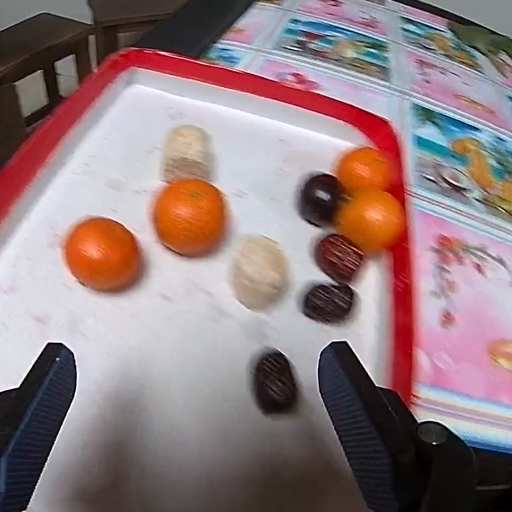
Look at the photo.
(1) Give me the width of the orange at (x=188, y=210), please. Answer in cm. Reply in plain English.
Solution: It measures about 3 centimeters.
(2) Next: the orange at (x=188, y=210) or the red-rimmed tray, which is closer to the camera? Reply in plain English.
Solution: Looks like the red-rimmed tray.
